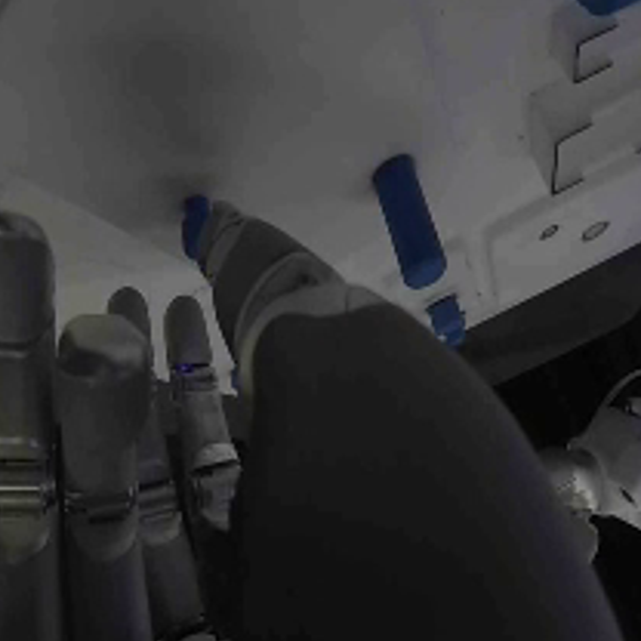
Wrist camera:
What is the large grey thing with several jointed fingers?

A robotic hand

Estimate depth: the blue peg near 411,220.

around 5.6 in

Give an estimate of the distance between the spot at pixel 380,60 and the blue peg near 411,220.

around 1.8 in

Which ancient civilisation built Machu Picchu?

The Inca

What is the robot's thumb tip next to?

The thumb tip is next to a small blue object on the pale surface.

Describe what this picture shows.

A dim view shows a grey robotic hand with jointed fingers reaching over a pale surface that has a few blue pieces and white fixtures on it.

